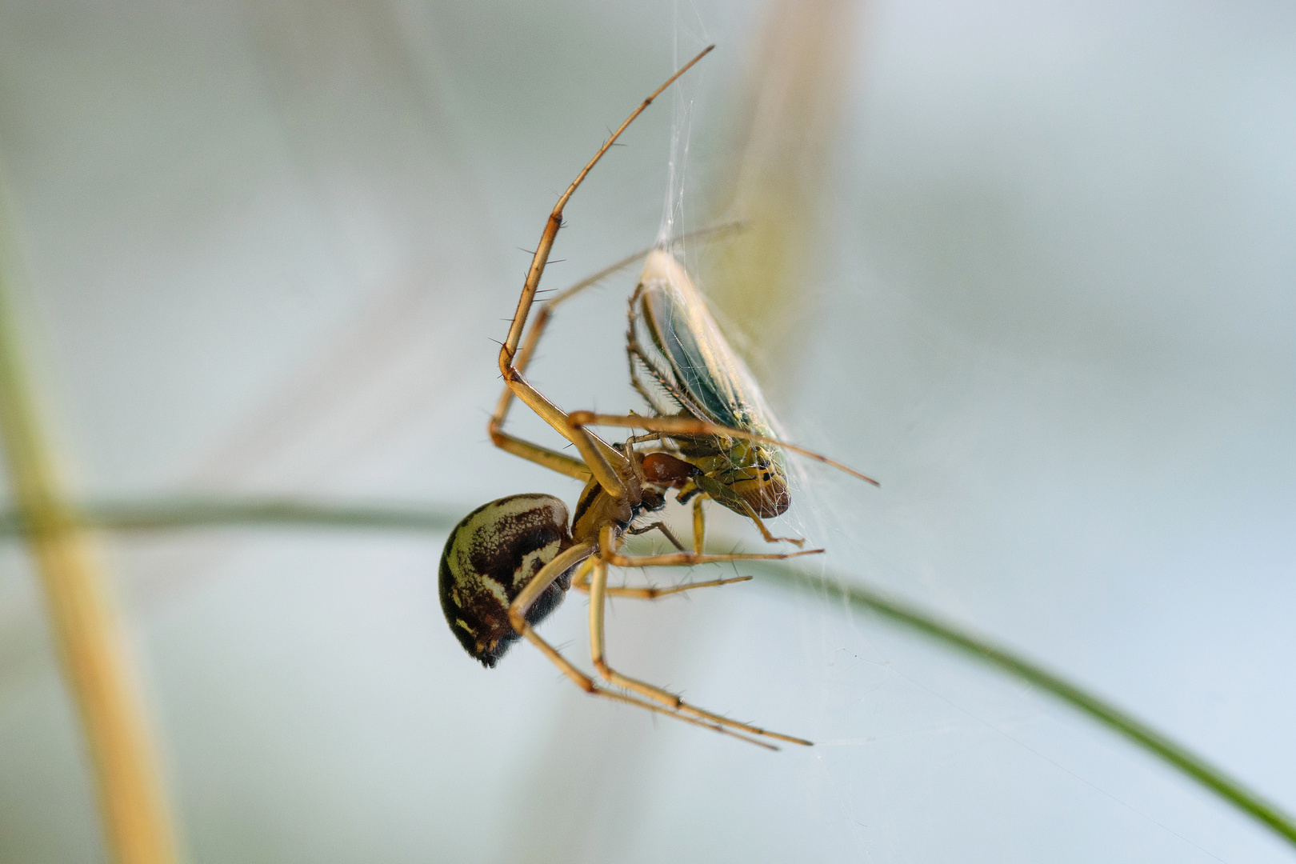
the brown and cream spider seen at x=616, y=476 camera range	2.4 centimeters
